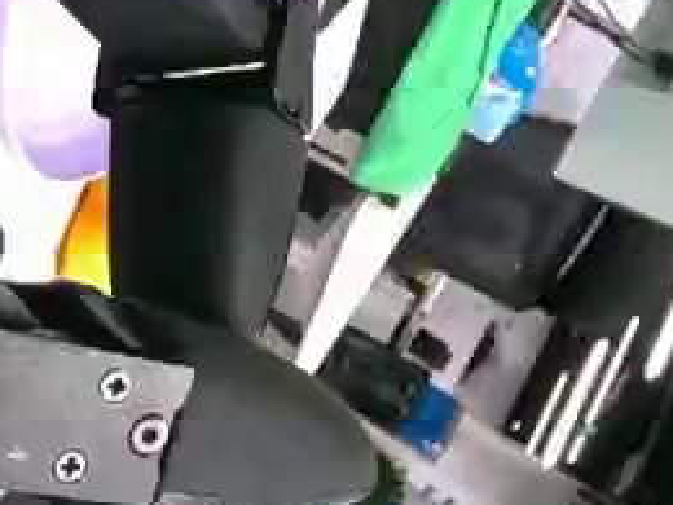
(1) Depth-wise, the spot at (x=562, y=172) or the spot at (x=53, y=159): which comes first?
Solution: The spot at (x=53, y=159).
(2) Depth-wise, the spot at (x=353, y=99) or the spot at (x=635, y=457): which comes first?
Solution: The spot at (x=353, y=99).
(3) Depth-wise, the spot at (x=578, y=179) or the spot at (x=498, y=400): which comes first?
Solution: The spot at (x=578, y=179).
(4) I'm wondering how far the spot at (x=353, y=99) is from the spot at (x=635, y=457). No need to be exact.
Solution: Roughly 3.5 m.
(5) If I'm looking through this camera, how far away is the spot at (x=443, y=485)? No need to be exact.
Solution: Roughly 4.2 m.
